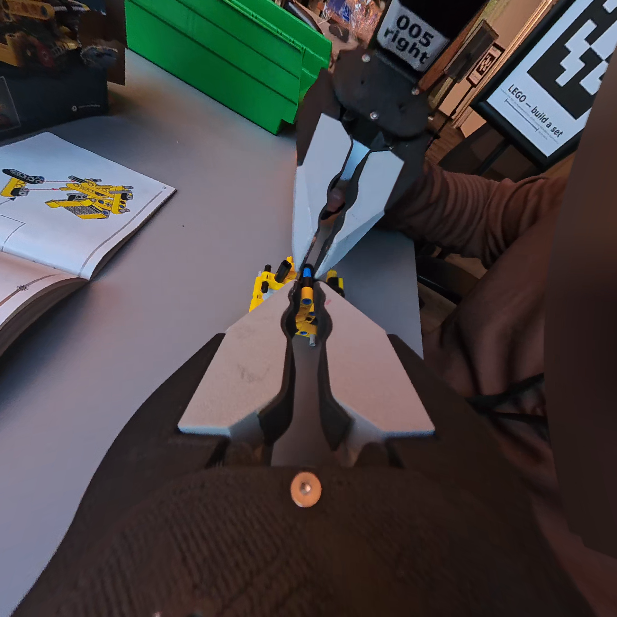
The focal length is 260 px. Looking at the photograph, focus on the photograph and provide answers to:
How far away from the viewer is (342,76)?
169mm

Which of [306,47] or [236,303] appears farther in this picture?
[306,47]

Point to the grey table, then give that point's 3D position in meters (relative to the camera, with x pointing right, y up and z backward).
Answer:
[200,334], at (-0.071, -0.017, -0.170)

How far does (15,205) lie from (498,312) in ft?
1.33

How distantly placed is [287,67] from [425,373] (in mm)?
400

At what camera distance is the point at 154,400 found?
0.07m

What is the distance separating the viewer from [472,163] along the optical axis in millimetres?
1046

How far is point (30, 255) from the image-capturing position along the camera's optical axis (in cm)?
15.1

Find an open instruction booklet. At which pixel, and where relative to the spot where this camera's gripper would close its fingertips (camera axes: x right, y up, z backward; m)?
(76, 207), offset (-0.162, 0.056, -0.029)

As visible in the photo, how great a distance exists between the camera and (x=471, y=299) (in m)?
0.31

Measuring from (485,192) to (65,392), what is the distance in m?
0.45

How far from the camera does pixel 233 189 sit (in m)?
0.27

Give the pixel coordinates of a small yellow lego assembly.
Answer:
[267, 287]

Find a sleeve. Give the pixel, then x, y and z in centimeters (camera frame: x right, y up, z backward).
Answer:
[484,213], at (22.8, 12.3, -33.6)

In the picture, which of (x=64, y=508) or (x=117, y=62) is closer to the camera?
(x=64, y=508)

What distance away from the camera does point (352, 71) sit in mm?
171

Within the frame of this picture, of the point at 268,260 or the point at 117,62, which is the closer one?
the point at 268,260

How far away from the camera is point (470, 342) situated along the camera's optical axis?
28.7 cm

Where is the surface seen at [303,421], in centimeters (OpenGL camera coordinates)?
(-0.3, -7.3, -16.6)

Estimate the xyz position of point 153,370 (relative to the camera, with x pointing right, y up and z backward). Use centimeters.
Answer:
(-8.8, -3.5, -14.7)

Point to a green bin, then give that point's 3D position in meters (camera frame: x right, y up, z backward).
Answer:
(217, 57), at (-0.116, 0.319, -0.329)

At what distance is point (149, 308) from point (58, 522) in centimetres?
10.6
